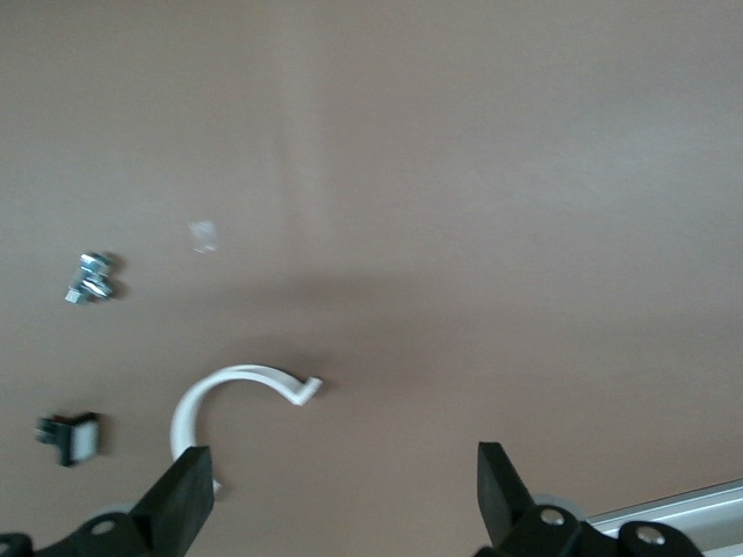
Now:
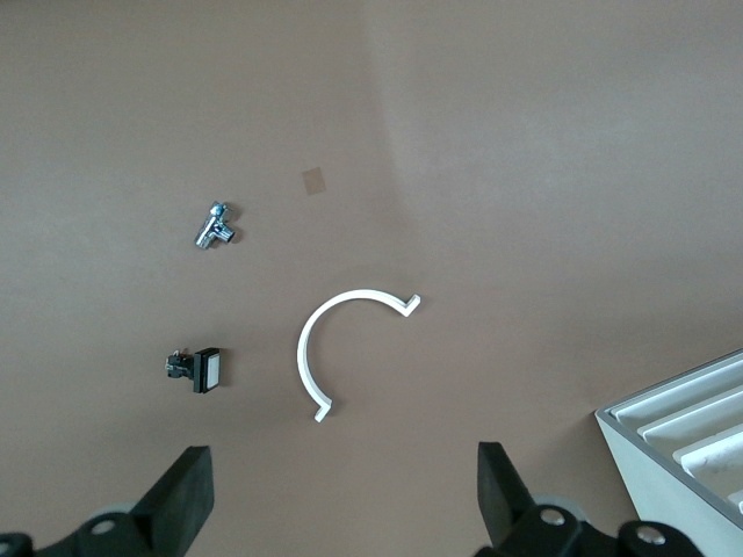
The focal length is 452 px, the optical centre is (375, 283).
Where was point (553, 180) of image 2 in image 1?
[494, 253]
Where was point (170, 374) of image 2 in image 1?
[38, 439]
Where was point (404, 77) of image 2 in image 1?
[315, 114]
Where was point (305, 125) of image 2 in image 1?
[197, 168]
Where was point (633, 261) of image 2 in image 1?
[590, 361]
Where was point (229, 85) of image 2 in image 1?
[112, 115]
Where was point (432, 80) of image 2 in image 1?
[349, 120]
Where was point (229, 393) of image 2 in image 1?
[105, 463]
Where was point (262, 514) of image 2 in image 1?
out of view
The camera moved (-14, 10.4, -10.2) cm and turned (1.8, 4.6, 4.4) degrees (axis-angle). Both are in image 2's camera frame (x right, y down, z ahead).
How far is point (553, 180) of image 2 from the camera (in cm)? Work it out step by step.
In image 1: (494, 253)
Lens distortion: small
With the camera's turn undone = (494, 253) rotated by (-1.8, -4.6, -4.4) degrees = (454, 260)
Disparity in x = 454 - 553 = -99 px
Pixels from centre = 454 - 375 = 79 px
Depth = (focal length * move right - pixels from centre * move ahead) / disparity = (452 * (-14) - 79 * (-10.2)) / (-99) = (-6328 - (-805.8)) / (-99) = -5522.2 / (-99) = 55.8 cm
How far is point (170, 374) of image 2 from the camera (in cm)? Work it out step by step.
In image 1: (38, 439)
Lens distortion: small
With the camera's turn undone = (38, 439) rotated by (-1.8, -4.6, -4.4) degrees = (-12, 495)
Disparity in x = -12 - 170 = -182 px
Pixels from centre = -12 - 375 = -387 px
Depth = (focal length * move right - pixels from centre * move ahead) / disparity = (452 * (-14) - (-387) * (-10.2)) / (-182) = (-6328 - 3947.4) / (-182) = -10275.4 / (-182) = 56.5 cm
